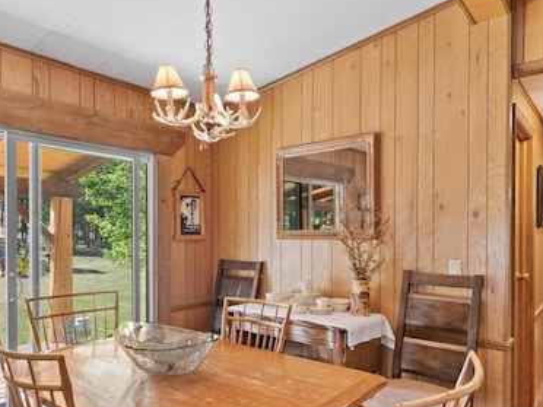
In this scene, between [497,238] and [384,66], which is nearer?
[497,238]

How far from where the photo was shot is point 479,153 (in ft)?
8.52

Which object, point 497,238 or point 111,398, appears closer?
point 111,398

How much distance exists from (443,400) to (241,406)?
2.40 feet

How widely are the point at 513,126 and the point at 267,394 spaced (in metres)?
2.11

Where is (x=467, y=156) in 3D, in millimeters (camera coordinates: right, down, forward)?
(1185, -273, 2646)

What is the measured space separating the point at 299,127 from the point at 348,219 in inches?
35.7

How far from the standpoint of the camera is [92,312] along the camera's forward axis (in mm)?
2922

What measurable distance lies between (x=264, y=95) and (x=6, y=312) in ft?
8.40

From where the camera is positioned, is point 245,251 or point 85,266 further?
point 245,251

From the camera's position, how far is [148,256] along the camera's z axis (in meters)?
3.63

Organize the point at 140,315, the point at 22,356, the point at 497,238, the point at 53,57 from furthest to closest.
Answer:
1. the point at 140,315
2. the point at 53,57
3. the point at 497,238
4. the point at 22,356

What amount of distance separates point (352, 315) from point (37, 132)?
2.40 meters

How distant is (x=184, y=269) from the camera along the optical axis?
3858mm

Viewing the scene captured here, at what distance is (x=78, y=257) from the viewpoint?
313cm

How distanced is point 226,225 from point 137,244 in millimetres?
849

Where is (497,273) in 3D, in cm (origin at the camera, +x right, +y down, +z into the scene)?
(130, 41, 247)

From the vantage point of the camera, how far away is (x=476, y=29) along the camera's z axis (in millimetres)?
2641

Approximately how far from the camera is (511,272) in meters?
2.50

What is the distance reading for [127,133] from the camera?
3.41 m

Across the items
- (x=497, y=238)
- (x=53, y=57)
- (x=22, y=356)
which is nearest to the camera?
(x=22, y=356)

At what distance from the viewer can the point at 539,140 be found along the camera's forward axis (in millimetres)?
3646

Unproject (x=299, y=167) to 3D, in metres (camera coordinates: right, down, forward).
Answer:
(0.23, -0.28, 3.52)
